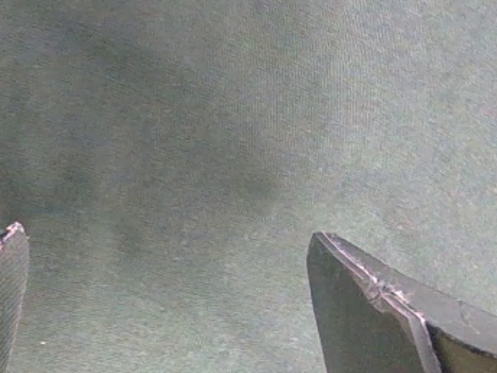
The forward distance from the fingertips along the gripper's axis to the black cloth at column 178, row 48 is 3.9 cm.
